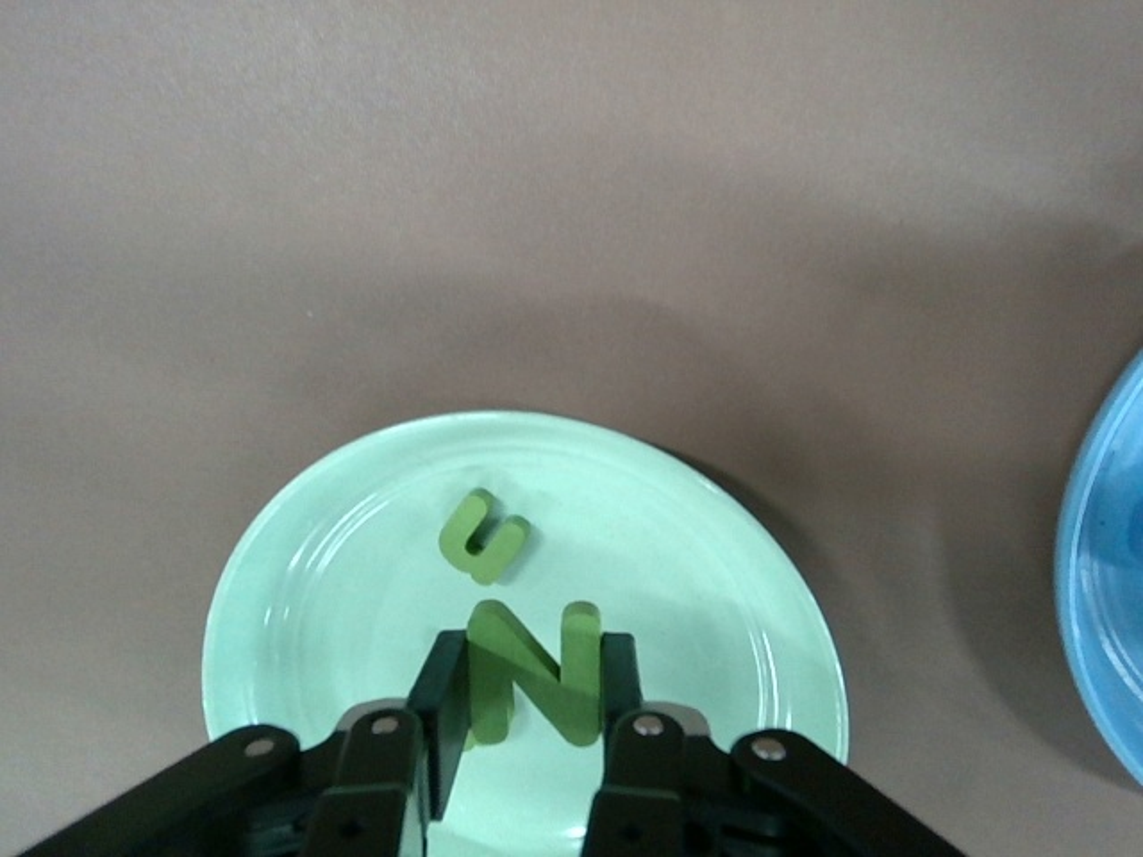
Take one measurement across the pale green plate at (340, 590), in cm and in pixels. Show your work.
Actual size ≈ 16.9 cm
Edge pixels: (224, 574), (808, 589)
Size in pixels = √((808 - 224)² + (589 - 574)²) = 584 px
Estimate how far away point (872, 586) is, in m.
0.211
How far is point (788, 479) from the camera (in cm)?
20.8
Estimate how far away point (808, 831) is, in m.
0.094
